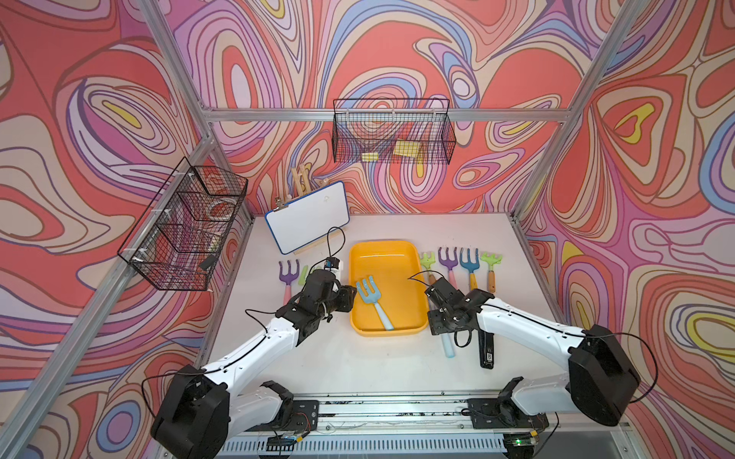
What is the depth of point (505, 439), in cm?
72.1
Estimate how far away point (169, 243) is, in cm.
73.1
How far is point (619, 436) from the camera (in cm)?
72.0
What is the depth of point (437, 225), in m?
1.195
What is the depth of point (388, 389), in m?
0.804
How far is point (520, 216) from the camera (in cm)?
125.2
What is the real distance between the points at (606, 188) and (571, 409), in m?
0.613
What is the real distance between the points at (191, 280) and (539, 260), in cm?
118.8
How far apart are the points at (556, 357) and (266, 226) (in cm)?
83.6
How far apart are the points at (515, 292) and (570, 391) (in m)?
0.579
